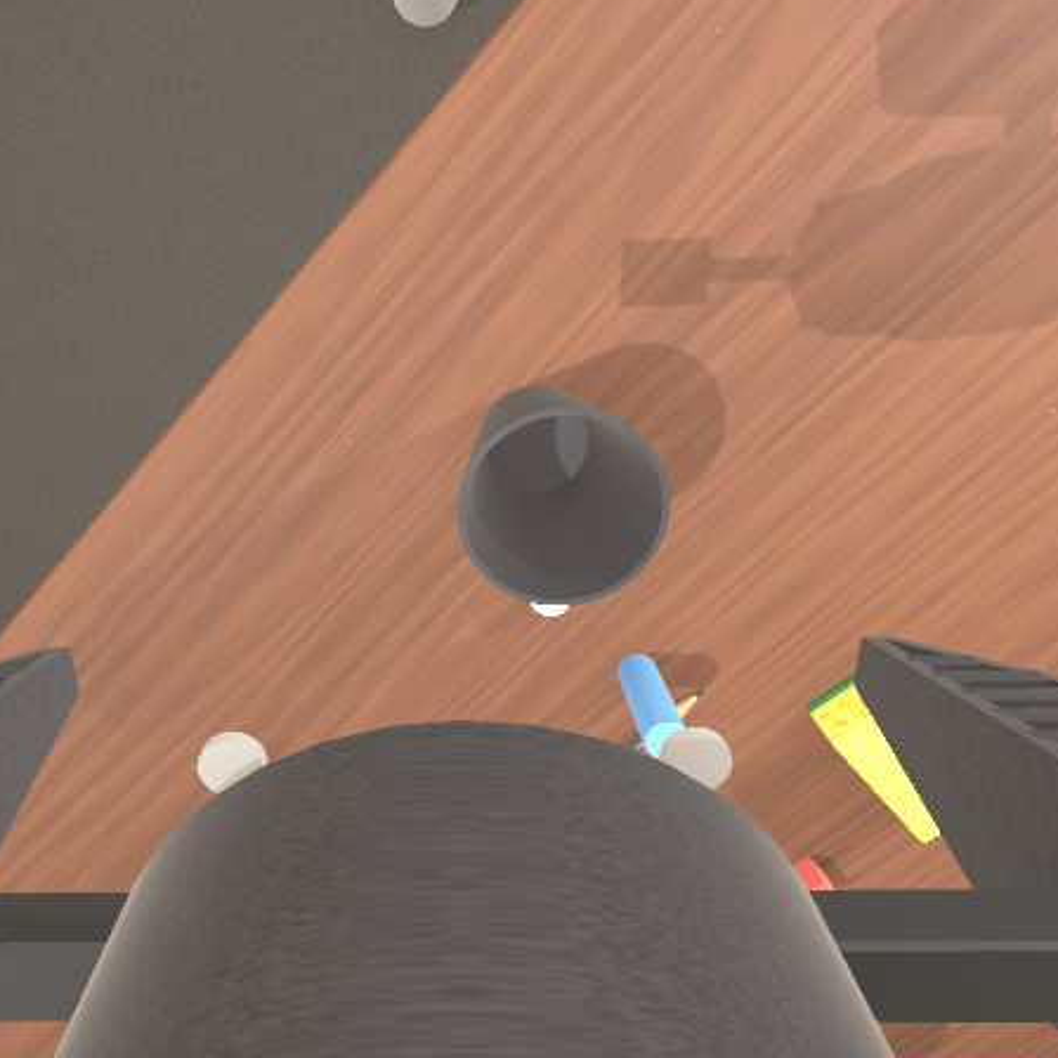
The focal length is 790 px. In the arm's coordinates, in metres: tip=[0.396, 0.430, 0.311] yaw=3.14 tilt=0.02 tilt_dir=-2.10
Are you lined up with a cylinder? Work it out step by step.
Cylinder: at (648, 702)
Spot straight below the gripper: (448, 343)
Gap right in the picture ≈ 0.097 m
Gap up in the picture ≈ -0.178 m
Picture right, in the arm's axes = (cos(yaw), sin(yaw)) = (cos(3.14), sin(3.14)) = (-1.000, 0.002)
Picture up, in the arm's axes = (-sin(yaw), cos(yaw)) = (-0.002, -1.000)
Move = gap right × picture right + gap up × picture up = 0.097 × (-1.000, 0.002) + (-0.178) × (-0.002, -1.000) = (-0.097, 0.178) m
Target = tip + move = (0.396, 0.430) + (-0.097, 0.178) = (0.299, 0.608) m
Length of the move = √((-0.097)² + 0.178²) = 0.203 m
Lined up (within 0.02 m)? 0.203 ≥ 0.02, so no
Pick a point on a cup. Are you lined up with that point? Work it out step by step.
Cup: at (560, 499)
Spot straight below the gripper: (448, 343)
Gap right in the picture ≈ 0.055 m
Gap up in the picture ≈ -0.077 m
Picture right, in the arm's axes = (cos(yaw), sin(yaw)) = (cos(3.14), sin(3.14)) = (-1.000, 0.002)
Picture up, in the arm's axes = (-sin(yaw), cos(yaw)) = (-0.002, -1.000)
Move = gap right × picture right + gap up × picture up = 0.055 × (-1.000, 0.002) + (-0.077) × (-0.002, -1.000) = (-0.055, 0.077) m
Target = tip + move = (0.396, 0.430) + (-0.055, 0.077) = (0.341, 0.507) m
Length of the move = √((-0.055)² + 0.077²) = 0.095 m
Lined up (within 0.02 m)? 0.095 ≥ 0.02, so no
